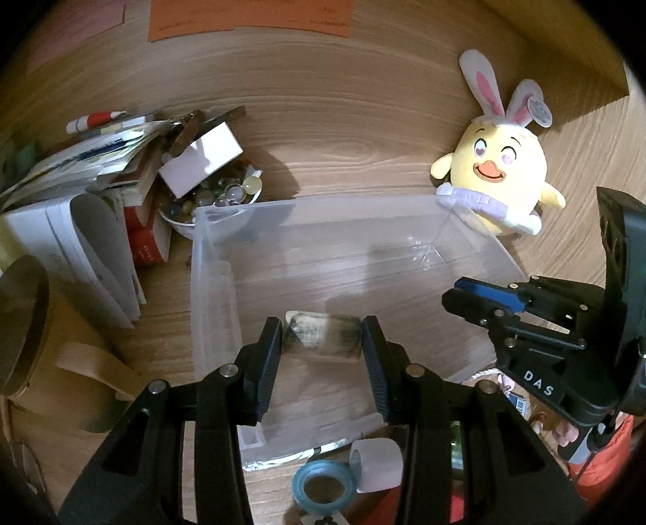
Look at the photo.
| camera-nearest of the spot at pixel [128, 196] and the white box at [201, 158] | the spot at pixel [128, 196] |
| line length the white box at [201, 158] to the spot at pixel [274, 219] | 85 millimetres |
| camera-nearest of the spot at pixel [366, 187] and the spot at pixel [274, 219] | the spot at pixel [274, 219] |
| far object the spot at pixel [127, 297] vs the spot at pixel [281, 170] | the spot at pixel [281, 170] |
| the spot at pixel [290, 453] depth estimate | 120 millimetres |
